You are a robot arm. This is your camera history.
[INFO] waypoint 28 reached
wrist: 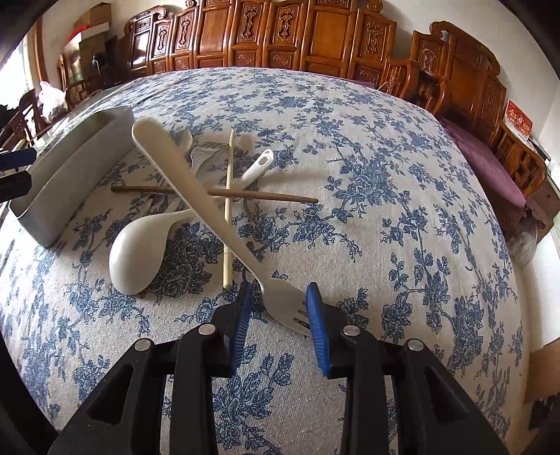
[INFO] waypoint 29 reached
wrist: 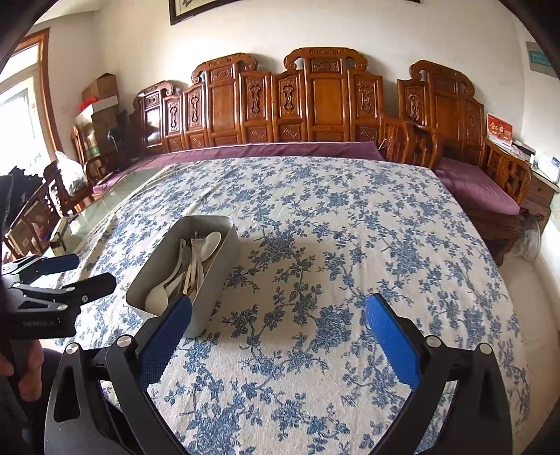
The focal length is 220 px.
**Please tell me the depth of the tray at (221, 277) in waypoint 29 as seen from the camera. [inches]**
12.1 in

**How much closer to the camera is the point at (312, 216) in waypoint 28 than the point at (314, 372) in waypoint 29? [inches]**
1.6 in

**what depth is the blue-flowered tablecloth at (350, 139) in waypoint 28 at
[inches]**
9.7 in

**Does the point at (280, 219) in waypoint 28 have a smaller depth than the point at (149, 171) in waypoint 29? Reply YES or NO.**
YES

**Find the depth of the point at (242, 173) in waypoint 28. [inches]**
7.6 in

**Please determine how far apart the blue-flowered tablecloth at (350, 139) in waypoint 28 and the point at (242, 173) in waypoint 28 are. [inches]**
5.9 in

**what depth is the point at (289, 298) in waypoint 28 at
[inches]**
5.1 in

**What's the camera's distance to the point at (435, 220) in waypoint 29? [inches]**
15.4 in

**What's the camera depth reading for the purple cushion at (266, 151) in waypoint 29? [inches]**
45.2 in

